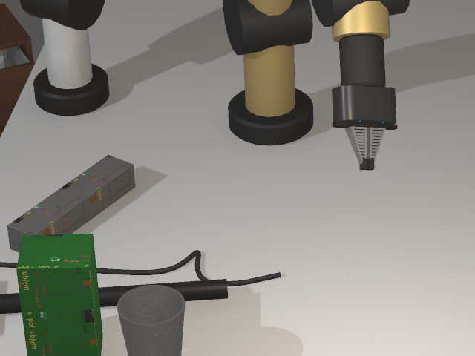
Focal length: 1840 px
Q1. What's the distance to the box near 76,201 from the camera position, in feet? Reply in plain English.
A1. Roughly 8.1 feet.

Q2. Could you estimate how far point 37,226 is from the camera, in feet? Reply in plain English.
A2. I'd say 7.9 feet.

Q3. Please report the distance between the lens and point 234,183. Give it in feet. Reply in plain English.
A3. It's about 8.4 feet away.

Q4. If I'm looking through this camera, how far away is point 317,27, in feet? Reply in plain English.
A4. Close to 9.6 feet.

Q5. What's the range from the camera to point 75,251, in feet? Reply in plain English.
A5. Around 7.1 feet.

